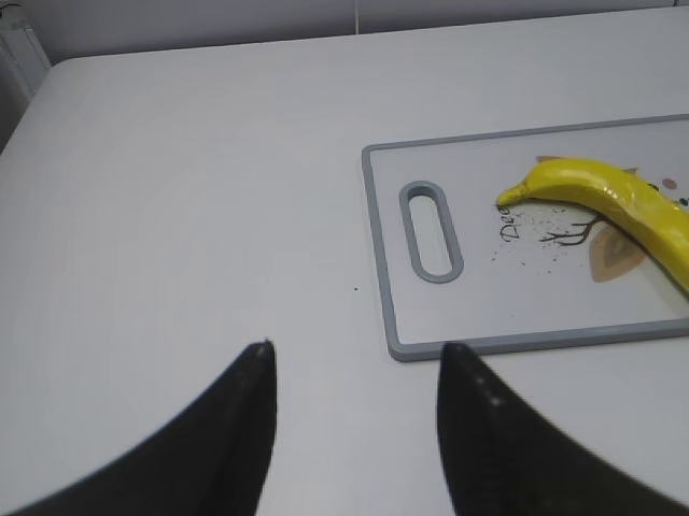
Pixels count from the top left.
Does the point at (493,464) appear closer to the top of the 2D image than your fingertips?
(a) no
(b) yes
a
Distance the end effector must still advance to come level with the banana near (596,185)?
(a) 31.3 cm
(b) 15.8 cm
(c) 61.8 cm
a
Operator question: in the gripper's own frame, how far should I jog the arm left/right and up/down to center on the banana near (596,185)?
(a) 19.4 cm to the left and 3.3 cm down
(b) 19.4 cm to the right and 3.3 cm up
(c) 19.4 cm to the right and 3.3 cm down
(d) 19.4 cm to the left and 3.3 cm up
c
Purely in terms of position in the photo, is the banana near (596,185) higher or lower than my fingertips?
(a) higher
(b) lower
a
